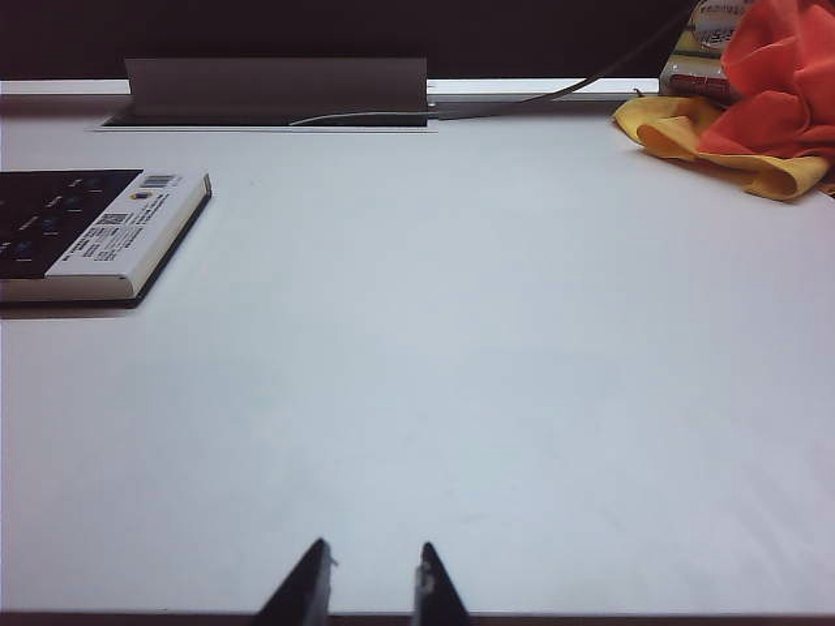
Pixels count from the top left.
Distance the end effector must still advance to draw even with the black book at column 78, row 228 (centimeters)?
31.4 centimetres
The gripper needs to line up with the black book at column 78, row 228; what side-to-side move does that take (centimeters)?
left 23.7 centimetres
